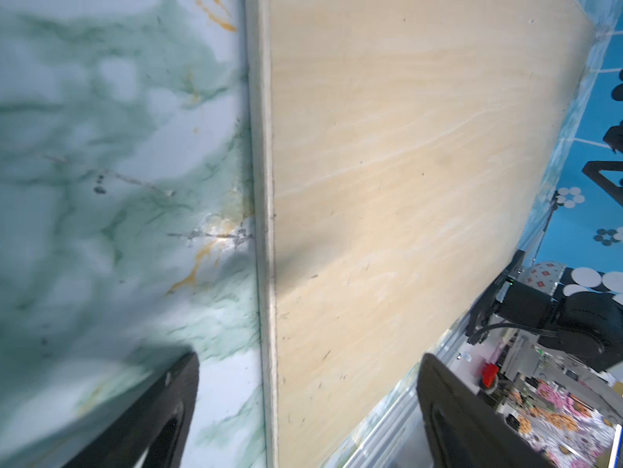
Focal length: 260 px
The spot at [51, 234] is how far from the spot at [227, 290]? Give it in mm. 49 mm
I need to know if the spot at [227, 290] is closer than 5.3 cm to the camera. nope
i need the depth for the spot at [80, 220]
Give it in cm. 5.9 cm
